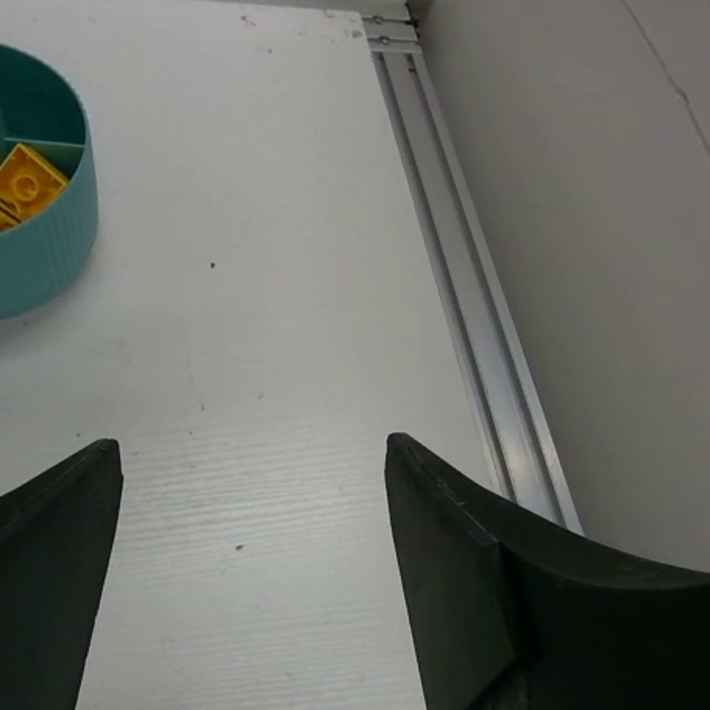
Q: If a reach ended at the metal strip located at 526,470 instead of the orange lego located at 27,178, which way must the arm go to fix it, left or right?
A: left
Q: If the orange lego located at 27,178 tows the metal strip located at 526,470 behind it, which way is the pair heading in the image, right or left?
A: left
Q: If an object sitting exactly at the photo's centre swapped places with the teal dish located at 2,275, which way would that object move, right or left?
A: left
Q: Does the teal dish located at 2,275 come after or before the image centre in a right-to-left scan?
A: after
